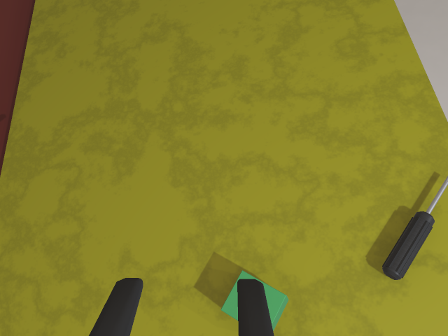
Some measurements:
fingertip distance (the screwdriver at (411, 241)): 0.362 m
